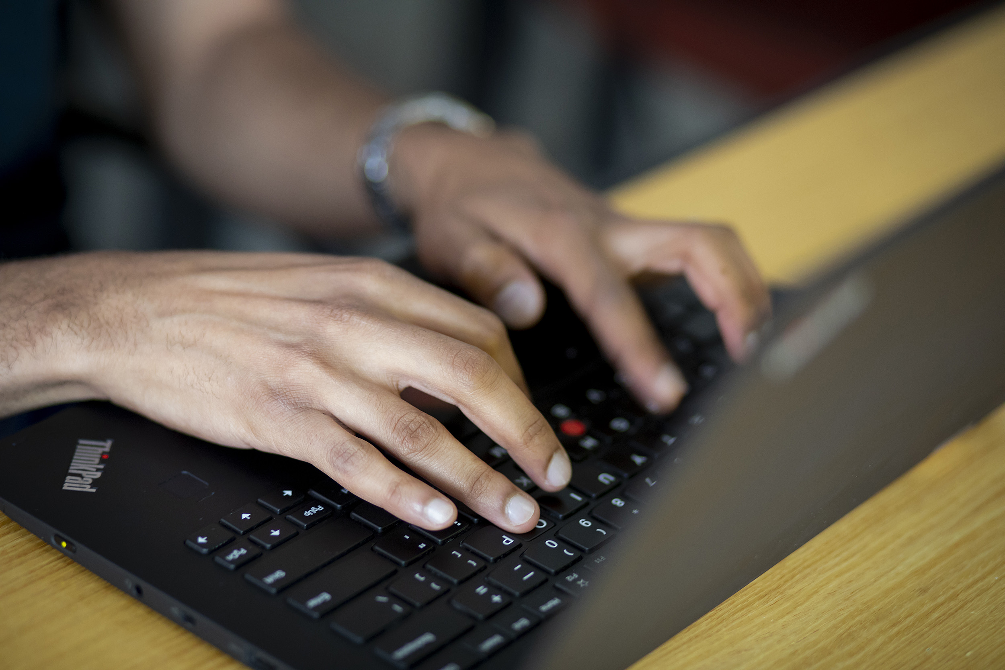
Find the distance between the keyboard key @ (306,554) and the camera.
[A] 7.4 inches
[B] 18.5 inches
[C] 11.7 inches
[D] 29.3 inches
B
